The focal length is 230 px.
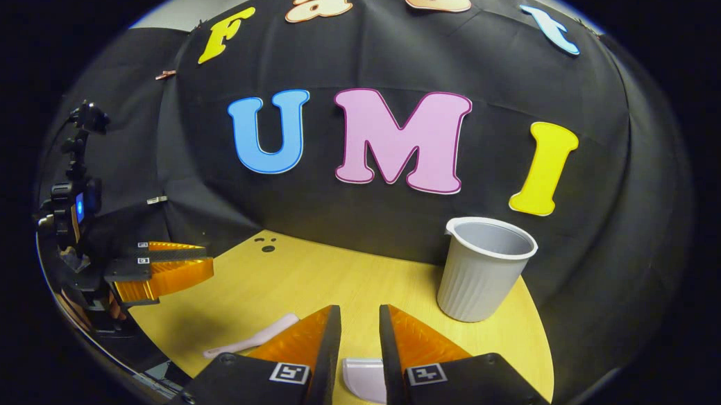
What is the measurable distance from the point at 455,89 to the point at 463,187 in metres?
0.294

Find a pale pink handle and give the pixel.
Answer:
(255, 339)

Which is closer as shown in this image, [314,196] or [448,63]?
[448,63]

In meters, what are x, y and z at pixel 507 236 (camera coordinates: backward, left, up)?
(-0.481, -0.384, -0.095)

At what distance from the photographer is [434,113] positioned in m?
0.480

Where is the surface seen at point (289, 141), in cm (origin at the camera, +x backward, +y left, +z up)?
(-62.9, 21.5, 21.4)

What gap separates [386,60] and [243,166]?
2.028ft

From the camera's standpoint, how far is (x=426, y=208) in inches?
24.13

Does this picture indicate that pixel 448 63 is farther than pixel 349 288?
No

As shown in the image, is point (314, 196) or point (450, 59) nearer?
point (450, 59)

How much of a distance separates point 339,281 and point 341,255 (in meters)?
0.154

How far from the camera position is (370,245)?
734mm

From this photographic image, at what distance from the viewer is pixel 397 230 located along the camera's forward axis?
0.676m

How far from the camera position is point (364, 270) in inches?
26.70

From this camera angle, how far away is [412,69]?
43.8 cm

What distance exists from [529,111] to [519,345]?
0.659 meters

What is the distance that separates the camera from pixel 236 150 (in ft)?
2.274

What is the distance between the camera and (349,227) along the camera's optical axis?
72.0 centimetres
